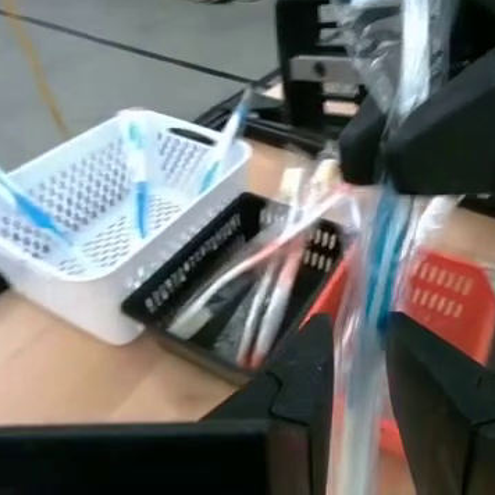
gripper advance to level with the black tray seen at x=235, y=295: 20.9cm.
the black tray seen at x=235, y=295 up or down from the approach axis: Down.
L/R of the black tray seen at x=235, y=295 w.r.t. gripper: Left.
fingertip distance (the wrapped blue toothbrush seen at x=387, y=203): 3.1cm.
